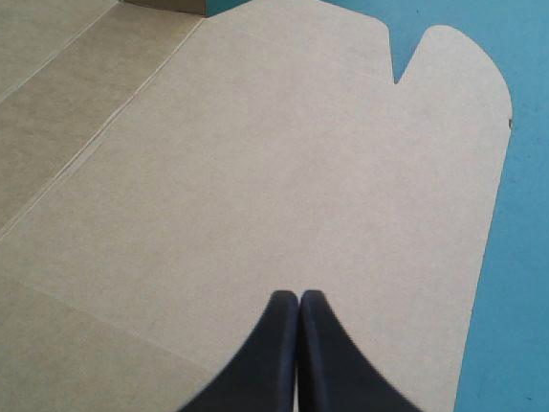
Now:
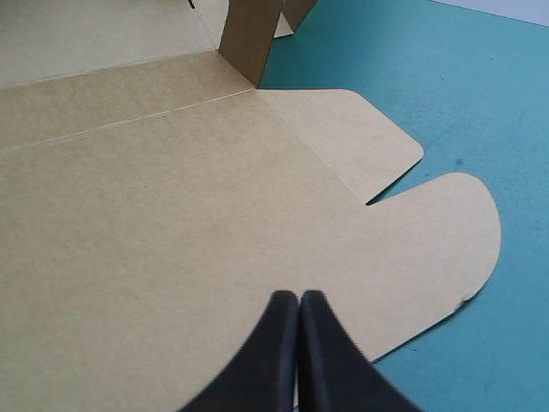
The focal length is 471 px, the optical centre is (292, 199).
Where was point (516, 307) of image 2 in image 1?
[489, 267]
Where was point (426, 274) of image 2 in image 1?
[399, 240]
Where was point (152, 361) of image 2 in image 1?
[122, 358]
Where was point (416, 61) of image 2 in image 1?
out of view
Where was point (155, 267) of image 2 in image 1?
[118, 256]
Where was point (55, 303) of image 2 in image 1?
[16, 304]
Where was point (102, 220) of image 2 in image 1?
[58, 207]
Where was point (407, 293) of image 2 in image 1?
[380, 262]
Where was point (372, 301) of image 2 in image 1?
[344, 274]
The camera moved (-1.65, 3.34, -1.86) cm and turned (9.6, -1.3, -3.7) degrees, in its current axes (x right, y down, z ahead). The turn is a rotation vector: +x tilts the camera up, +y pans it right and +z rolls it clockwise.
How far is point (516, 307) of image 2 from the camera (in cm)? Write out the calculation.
In image 1: (489, 267)
Lens distortion: small
Without the rotation = (489, 267) rotated by (-9.6, 1.3, 3.7) degrees = (503, 365)
Parallax in y = 365 − 307 = 58 px
Pixels from centre = 365 − 199 = 166 px
Depth = (focal length × move down − pixels from centre × move ahead) / parallax = (471 × 3.34 − 166 × (-1.86)) / 58 = (1573.14 − (-308.76)) / 58 = 1881.9 / 58 = 32.4 cm
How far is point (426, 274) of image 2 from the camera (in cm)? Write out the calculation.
In image 1: (399, 240)
Lens distortion: small
Without the rotation = (399, 240) rotated by (-9.6, 1.3, 3.7) degrees = (408, 329)
Parallax in y = 329 − 274 = 55 px
Pixels from centre = 329 − 199 = 130 px
Depth = (focal length × move down − pixels from centre × move ahead) / parallax = (471 × 3.34 − 130 × (-1.86)) / 55 = (1573.14 − (-241.8)) / 55 = 1814.94 / 55 = 33.0 cm
